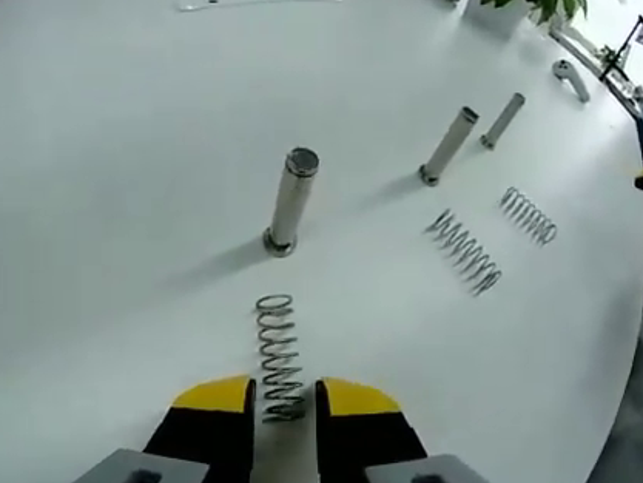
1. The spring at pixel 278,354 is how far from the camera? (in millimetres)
Around 130 mm
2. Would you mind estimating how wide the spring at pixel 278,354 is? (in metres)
Around 0.016 m
